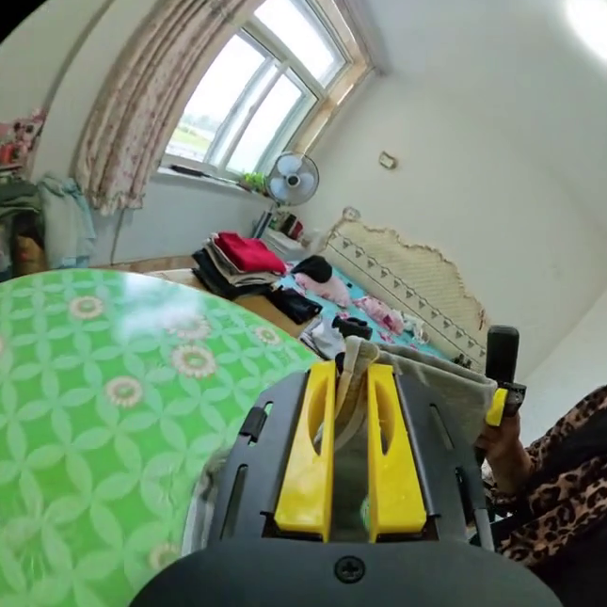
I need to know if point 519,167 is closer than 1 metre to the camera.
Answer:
No
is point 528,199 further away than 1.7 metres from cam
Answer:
Yes
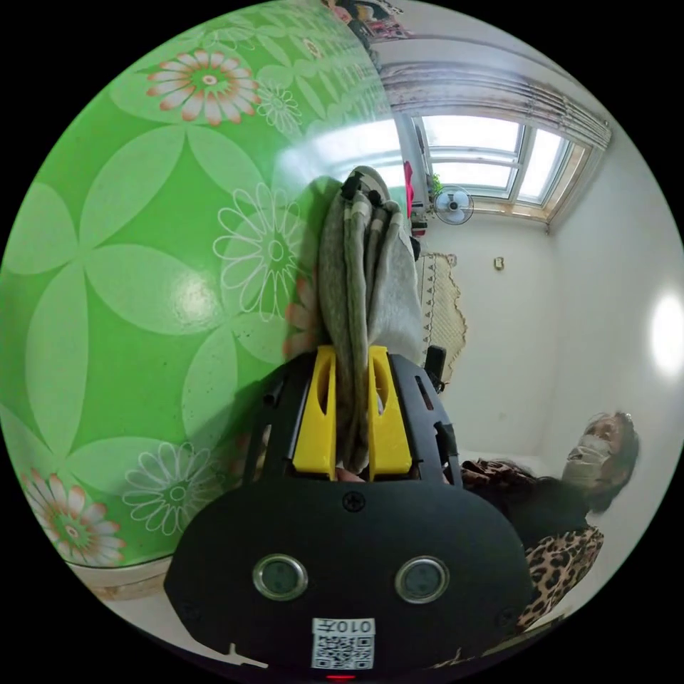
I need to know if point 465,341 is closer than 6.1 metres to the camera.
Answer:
Yes
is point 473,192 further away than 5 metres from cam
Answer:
No
